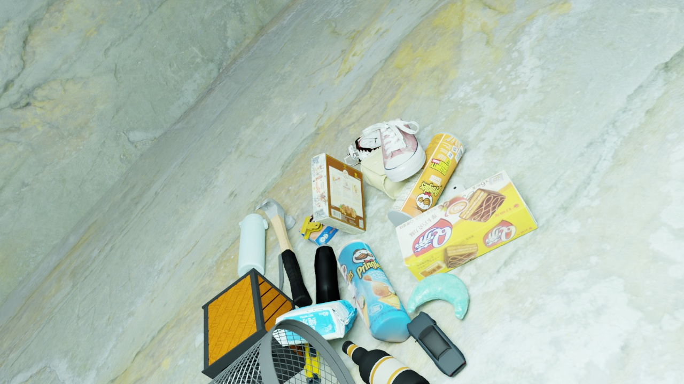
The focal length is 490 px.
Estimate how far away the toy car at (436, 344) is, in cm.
76.3
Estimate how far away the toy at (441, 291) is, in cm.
82.8
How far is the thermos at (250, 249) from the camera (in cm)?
127.2
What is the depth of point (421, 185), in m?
0.977
